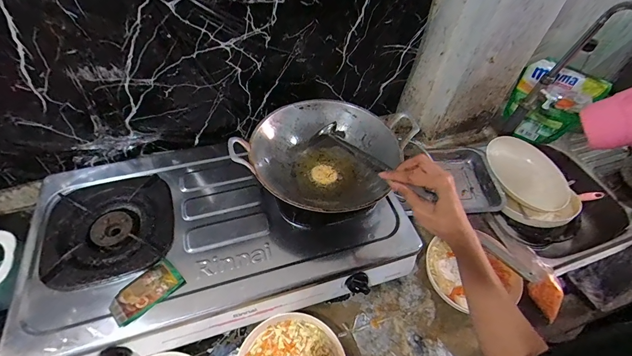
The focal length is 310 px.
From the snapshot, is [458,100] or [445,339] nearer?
[445,339]

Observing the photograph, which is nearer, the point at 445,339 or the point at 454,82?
the point at 445,339

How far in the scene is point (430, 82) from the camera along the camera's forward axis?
826 millimetres

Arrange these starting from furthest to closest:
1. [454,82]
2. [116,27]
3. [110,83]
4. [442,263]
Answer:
[454,82] → [442,263] → [110,83] → [116,27]

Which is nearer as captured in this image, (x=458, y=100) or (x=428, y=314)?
(x=428, y=314)

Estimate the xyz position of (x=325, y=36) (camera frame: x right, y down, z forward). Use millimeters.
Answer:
(19, -287, 637)

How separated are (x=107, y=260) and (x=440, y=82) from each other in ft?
2.724

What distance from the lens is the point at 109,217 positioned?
0.600 m

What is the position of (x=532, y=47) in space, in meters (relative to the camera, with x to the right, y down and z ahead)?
(0.498, -0.300, 0.723)

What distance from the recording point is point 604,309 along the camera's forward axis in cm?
65.1

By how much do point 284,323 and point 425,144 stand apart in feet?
2.031

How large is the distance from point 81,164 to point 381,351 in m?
0.721

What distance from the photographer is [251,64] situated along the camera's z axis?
63.0cm

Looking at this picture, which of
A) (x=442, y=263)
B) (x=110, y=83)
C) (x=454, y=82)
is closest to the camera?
(x=110, y=83)

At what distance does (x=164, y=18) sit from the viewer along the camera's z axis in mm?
522

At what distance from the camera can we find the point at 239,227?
60.3cm

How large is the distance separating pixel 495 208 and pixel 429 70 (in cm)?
37.7

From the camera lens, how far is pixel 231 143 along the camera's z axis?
1.825ft

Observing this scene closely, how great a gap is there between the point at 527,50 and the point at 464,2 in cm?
19.6

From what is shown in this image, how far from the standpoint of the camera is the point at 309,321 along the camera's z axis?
23.33 inches

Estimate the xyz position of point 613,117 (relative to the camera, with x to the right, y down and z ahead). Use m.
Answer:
(0.657, -0.134, 0.694)

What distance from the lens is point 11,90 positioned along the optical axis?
52.8 centimetres

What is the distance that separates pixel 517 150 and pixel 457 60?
0.972 feet
